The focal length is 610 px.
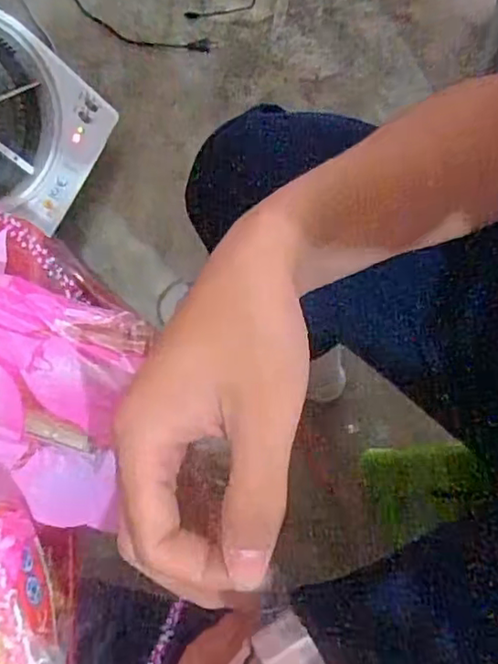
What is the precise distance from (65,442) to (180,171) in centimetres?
73.7

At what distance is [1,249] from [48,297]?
0.081 m

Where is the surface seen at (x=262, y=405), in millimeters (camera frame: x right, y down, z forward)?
(5, 27, 237)

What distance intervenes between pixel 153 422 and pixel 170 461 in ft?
0.055

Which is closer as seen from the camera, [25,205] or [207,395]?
[207,395]

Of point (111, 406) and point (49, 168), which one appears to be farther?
point (49, 168)

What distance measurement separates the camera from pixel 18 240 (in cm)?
42.4

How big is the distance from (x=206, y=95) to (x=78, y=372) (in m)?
0.850

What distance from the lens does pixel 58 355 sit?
1.132ft

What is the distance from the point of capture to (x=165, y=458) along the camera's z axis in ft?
0.776

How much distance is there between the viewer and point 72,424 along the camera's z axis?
13.76 inches

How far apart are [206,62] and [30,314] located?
877mm

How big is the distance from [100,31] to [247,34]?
283 mm

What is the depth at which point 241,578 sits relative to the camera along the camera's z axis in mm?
236

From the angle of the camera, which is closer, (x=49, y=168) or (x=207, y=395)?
(x=207, y=395)

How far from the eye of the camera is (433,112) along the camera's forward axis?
351 mm

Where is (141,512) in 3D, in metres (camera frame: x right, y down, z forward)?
(-0.042, 0.067, 0.239)

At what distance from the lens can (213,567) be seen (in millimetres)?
240

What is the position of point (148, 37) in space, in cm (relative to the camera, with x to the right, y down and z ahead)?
(-19.9, -57.9, 112.3)

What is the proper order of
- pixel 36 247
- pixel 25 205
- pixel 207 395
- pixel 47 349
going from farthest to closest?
pixel 25 205
pixel 36 247
pixel 47 349
pixel 207 395

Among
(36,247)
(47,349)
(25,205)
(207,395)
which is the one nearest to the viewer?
(207,395)

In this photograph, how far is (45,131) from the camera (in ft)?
2.829

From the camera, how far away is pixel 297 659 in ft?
0.750
